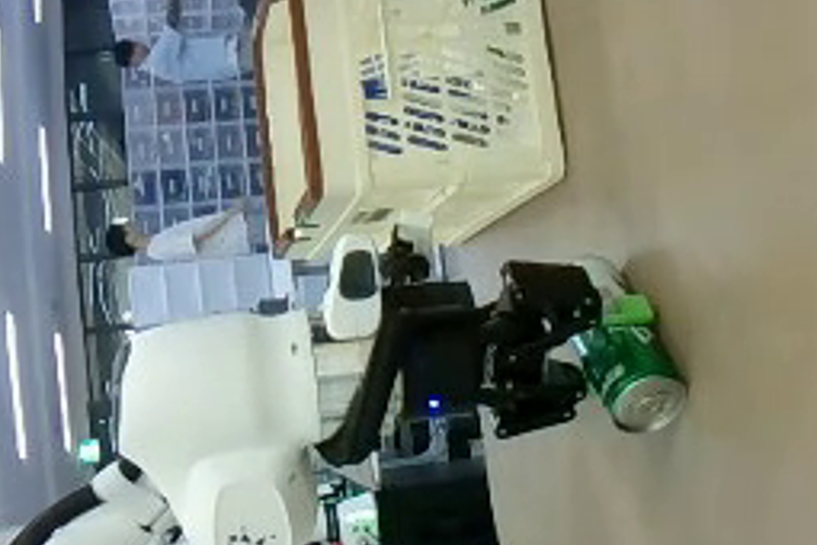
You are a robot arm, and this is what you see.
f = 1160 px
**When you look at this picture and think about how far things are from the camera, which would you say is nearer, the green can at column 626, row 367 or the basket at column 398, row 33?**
the green can

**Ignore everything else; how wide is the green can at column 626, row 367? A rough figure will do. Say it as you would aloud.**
fifty-three millimetres

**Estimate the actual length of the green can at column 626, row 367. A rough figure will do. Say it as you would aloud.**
seventy-six millimetres

